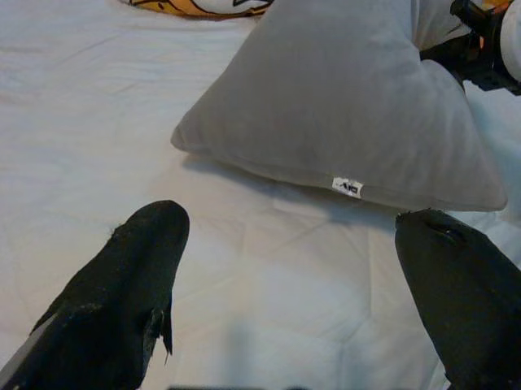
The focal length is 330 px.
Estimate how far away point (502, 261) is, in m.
0.07
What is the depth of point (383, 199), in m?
0.26
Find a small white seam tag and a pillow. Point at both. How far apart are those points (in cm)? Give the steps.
Small white seam tag: at (350, 187), depth: about 25.6 cm
Pillow: at (326, 101), depth: about 24.3 cm
Gap across the image: about 6.6 cm
Depth gap = 25.6 - 24.3 = 1.3 cm
Straight-line distance = sqrt(gap across the image^2 + depth gap^2) = sqrt(6.6^2 + 1.3^2) = 6.7 cm
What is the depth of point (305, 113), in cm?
24.9
